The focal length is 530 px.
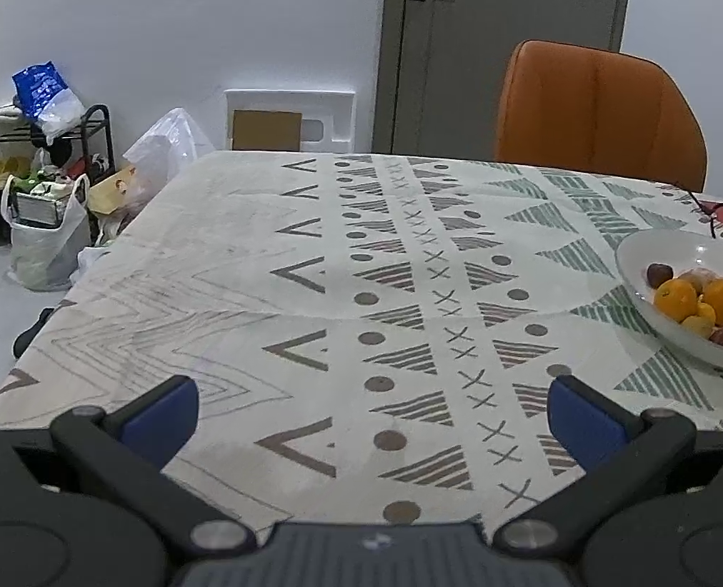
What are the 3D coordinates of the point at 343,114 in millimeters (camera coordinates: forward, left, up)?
(1769, 65, 617)

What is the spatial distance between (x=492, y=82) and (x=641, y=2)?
63.5cm

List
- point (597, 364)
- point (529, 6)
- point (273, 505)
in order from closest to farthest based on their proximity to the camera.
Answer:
point (273, 505) < point (597, 364) < point (529, 6)

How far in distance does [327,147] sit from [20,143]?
121.8cm

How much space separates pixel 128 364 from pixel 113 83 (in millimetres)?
1760

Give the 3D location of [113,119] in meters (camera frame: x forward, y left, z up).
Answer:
(1.763, 0.934, 0.635)

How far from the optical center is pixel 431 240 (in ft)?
1.55

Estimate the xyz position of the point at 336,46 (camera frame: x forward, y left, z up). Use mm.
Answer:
(1663, 90, 832)

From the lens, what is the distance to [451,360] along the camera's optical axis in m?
0.35

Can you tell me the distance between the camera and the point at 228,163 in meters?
0.63

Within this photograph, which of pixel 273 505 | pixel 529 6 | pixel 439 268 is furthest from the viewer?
pixel 529 6

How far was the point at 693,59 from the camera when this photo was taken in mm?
1223

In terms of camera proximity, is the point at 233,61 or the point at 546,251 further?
the point at 233,61

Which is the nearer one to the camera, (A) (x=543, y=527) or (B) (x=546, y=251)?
(A) (x=543, y=527)

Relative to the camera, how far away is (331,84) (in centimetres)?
173.4

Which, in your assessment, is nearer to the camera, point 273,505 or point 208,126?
point 273,505

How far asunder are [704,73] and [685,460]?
157.2 centimetres

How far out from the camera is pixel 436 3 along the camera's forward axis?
1.58m

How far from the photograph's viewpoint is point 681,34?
1261mm

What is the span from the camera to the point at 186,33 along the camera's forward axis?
5.293ft

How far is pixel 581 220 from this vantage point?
54.2cm

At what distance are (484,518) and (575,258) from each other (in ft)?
1.00

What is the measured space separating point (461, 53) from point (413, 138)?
35.5 cm
